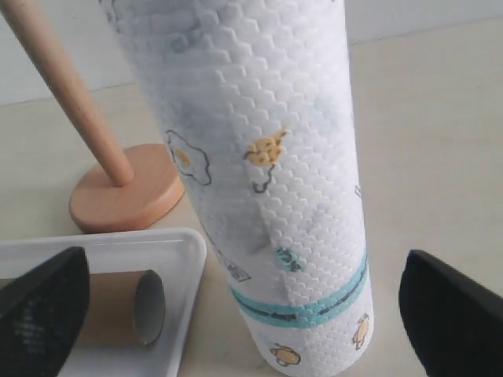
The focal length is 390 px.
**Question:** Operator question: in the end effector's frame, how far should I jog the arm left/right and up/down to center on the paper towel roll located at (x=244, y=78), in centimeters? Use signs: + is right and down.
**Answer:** -0.1, -5.7

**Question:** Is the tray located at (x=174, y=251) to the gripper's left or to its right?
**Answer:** left

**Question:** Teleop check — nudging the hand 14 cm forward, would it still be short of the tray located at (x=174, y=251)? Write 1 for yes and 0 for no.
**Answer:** 1

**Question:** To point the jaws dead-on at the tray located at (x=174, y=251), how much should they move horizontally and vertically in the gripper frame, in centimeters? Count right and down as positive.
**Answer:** -6.5, 11.4

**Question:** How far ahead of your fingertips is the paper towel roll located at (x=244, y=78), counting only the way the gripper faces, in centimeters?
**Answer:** 1.7

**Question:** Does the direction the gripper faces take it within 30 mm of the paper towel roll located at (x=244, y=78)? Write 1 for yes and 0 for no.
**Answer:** 0

